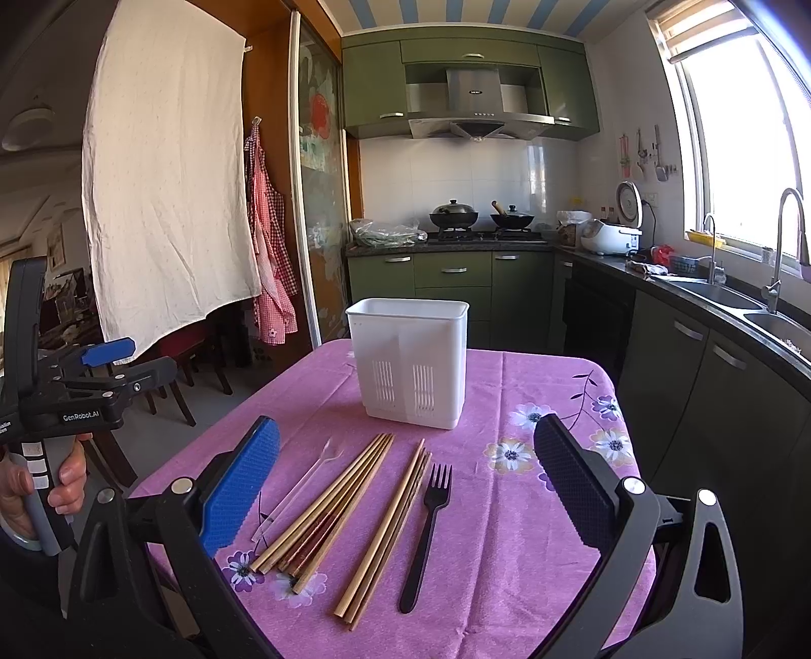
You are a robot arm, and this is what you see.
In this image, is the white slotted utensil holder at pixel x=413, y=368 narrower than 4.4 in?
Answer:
No.
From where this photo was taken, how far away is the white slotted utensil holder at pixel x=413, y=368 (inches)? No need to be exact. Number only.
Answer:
15
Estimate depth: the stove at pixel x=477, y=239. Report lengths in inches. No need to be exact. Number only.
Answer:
74
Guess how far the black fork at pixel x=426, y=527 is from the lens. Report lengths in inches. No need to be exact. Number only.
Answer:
10
